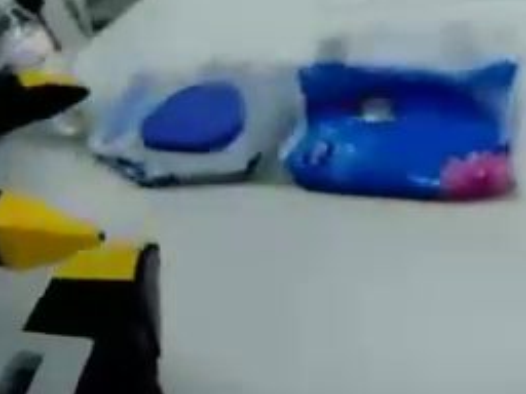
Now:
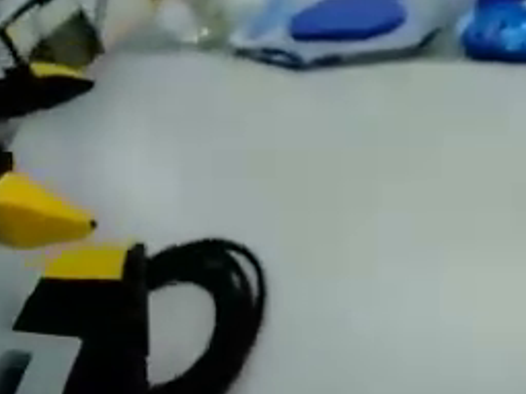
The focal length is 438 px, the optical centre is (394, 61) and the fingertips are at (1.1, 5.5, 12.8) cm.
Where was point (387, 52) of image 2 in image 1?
[216, 175]
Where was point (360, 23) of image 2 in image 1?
[198, 134]
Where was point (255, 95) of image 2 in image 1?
[112, 210]
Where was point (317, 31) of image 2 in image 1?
[160, 141]
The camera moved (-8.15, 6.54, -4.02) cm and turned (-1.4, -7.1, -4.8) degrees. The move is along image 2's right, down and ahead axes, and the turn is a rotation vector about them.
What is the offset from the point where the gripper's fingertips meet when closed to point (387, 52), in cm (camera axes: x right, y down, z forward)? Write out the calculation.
Match in image 1: (216, 175)
Lens distortion: too large to triangulate
Depth: about 31.3 cm
Right of the camera = (x - centre x) * depth / focal length = (387 - 394) * 31.3 / 438 = -0.5 cm
Down from the camera = (y - centre y) * depth / focal length = (52 - 61) * 31.3 / 438 = -0.6 cm
From the fingertips = (right, down, depth) - fingertips = (-0.5, -0.6, 31.3) - (1.1, 5.5, 12.8) = (-1.6, -6.1, 18.5) cm
Between the fingers? no
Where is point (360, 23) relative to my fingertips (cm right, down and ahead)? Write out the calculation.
Match in image 1: (198, 134)
Lens distortion: too large to triangulate
Depth: about 34.9 cm
Right of the camera = (x - centre x) * depth / focal length = (360 - 394) * 34.9 / 438 = -2.7 cm
Down from the camera = (y - centre y) * depth / focal length = (23 - 61) * 34.9 / 438 = -3.0 cm
From the fingertips = (right, down, depth) - fingertips = (-2.7, -3.0, 34.9) - (1.1, 5.5, 12.8) = (-3.8, -8.5, 22.1) cm
Between the fingers? no
